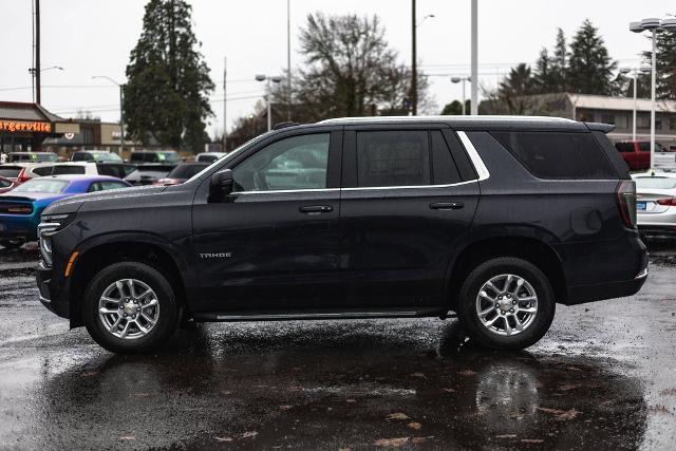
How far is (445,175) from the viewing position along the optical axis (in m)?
7.57

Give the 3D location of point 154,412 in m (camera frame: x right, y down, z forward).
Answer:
(-1.19, 1.21, 5.79)

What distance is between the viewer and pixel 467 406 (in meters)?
5.90

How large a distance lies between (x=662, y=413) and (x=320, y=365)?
8.66 ft

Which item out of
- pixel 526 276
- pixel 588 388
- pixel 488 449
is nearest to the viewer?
pixel 488 449

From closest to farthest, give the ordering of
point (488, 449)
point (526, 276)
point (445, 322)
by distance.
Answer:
point (488, 449) < point (526, 276) < point (445, 322)

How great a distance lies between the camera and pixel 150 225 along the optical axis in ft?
24.2

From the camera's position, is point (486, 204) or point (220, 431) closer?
point (220, 431)

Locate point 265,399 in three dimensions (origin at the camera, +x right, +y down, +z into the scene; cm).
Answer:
(-49, 118, 609)

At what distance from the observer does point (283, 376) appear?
6.79 m

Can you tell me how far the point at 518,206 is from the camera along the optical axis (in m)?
7.51

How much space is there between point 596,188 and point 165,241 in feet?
12.0

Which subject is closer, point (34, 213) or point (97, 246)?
point (97, 246)

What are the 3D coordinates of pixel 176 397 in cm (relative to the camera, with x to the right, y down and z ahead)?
(-111, 119, 618)

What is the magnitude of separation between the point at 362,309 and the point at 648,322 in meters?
3.30

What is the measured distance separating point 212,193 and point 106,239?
971 millimetres

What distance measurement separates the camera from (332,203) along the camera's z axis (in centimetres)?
742

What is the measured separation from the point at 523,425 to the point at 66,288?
4025 millimetres

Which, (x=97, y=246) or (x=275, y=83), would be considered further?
(x=275, y=83)

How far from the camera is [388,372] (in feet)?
22.6

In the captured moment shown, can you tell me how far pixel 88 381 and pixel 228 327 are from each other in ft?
7.83

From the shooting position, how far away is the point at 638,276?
7.71 meters

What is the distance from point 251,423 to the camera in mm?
5523
